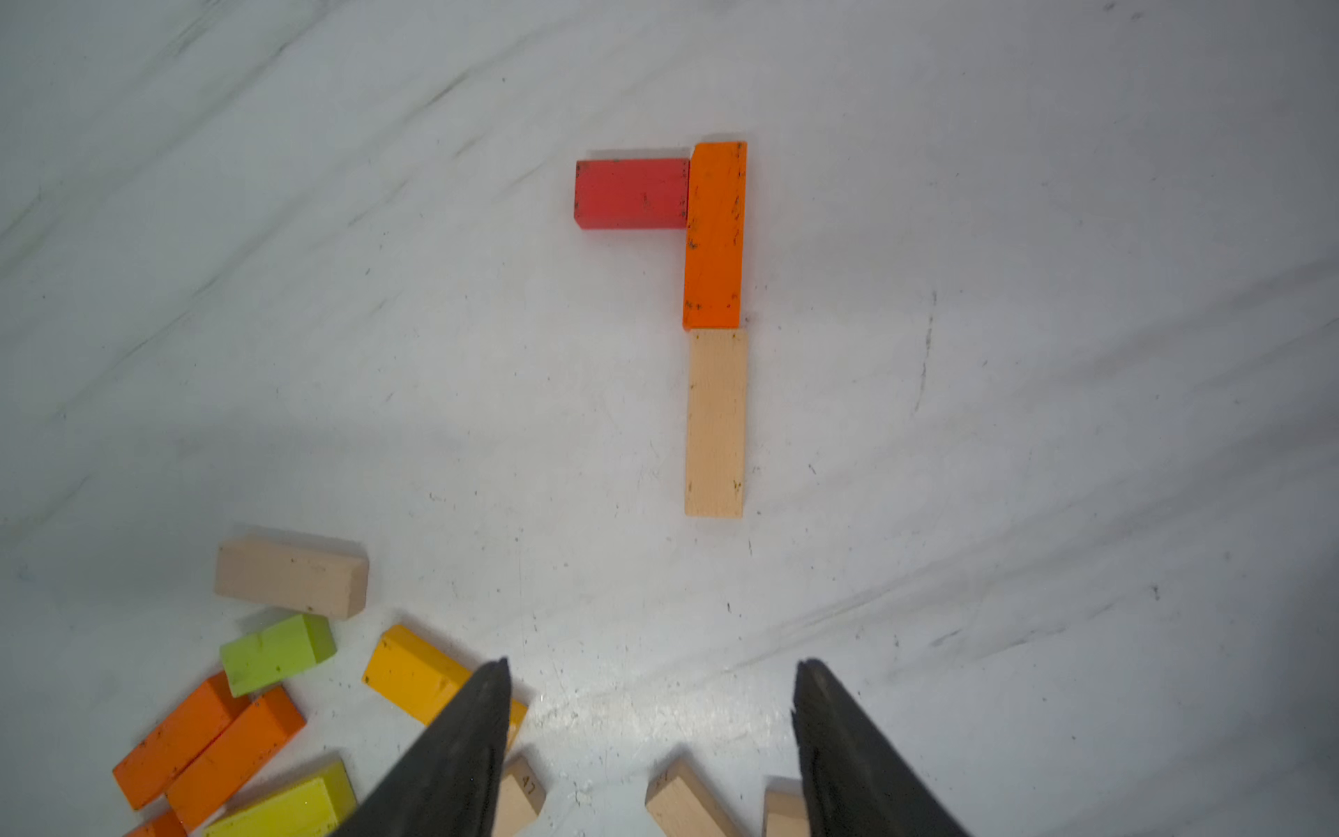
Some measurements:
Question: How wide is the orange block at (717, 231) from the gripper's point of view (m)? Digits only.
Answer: 0.029

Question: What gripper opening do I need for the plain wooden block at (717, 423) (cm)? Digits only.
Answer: 3.0

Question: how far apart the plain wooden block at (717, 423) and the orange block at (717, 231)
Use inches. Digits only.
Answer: 3.6

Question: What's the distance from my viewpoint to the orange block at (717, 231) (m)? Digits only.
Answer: 0.240

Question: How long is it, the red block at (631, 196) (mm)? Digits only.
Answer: 60

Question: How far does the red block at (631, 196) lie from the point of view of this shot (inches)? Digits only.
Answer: 9.7

